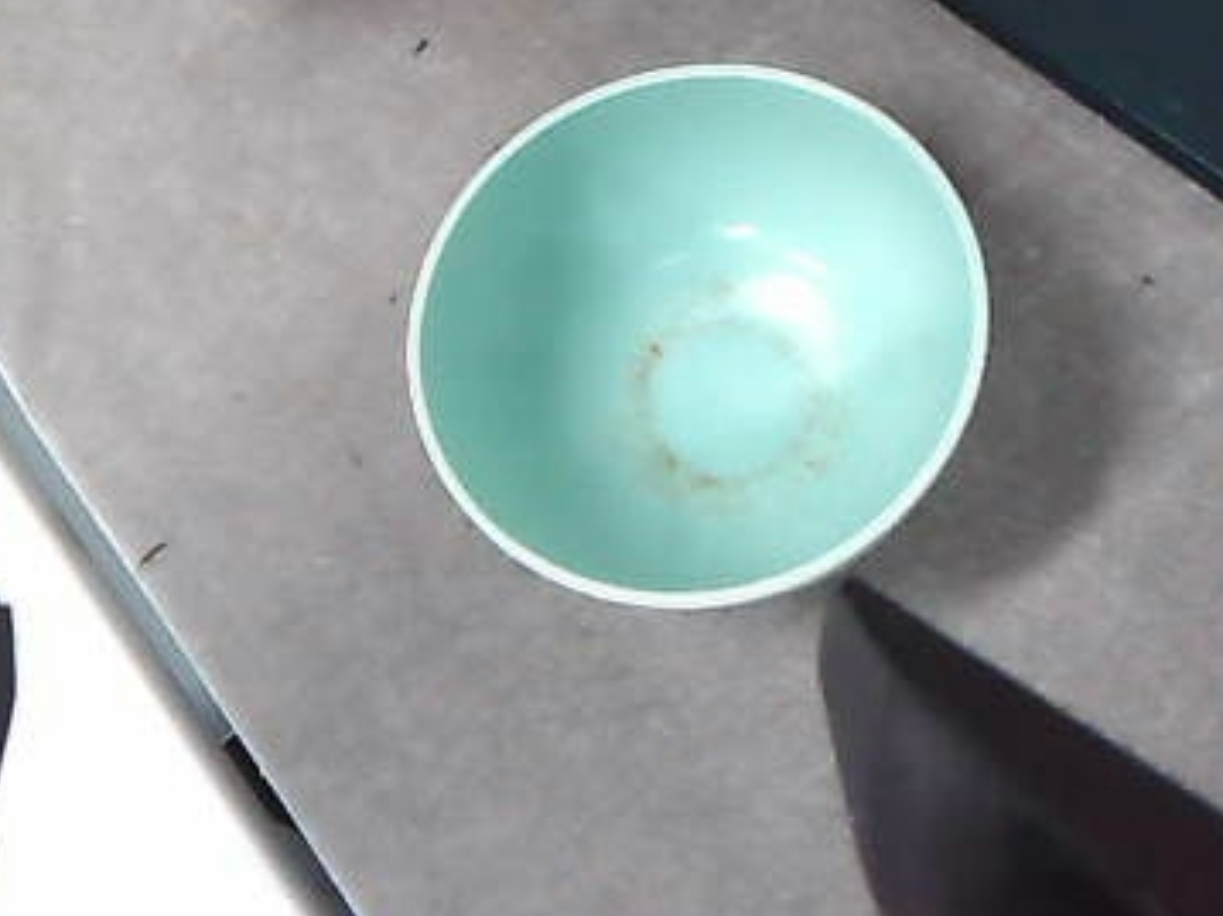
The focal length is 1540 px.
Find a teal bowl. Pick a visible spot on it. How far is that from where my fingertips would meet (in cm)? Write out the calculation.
Where the fingertips would meet: pixel (428, 635), depth ≈ 12.3 cm
Teal bowl: pixel (698, 346), depth ≈ 37.3 cm
Ahead = object depth − fingertip depth = 37.3 − 12.3 = 25.0 cm
Right of the fingertips ≈ 6.7 cm
Down from the fingertips ≈ -1.0 cm
Distance = √(ahead² + right² + down²) = √(25.0² + 6.7² + (-1.0)²) = 25.9 cm
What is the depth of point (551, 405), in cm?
36.4
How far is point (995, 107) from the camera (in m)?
0.372
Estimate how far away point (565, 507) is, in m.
0.346
